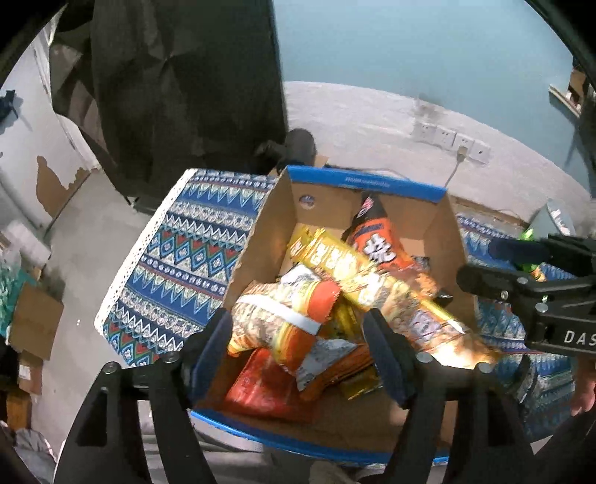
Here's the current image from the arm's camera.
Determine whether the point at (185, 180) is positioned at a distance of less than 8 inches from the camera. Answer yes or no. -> no
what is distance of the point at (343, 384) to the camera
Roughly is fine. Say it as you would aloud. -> eight inches
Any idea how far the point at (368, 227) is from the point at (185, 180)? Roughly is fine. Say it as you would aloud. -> sixteen inches
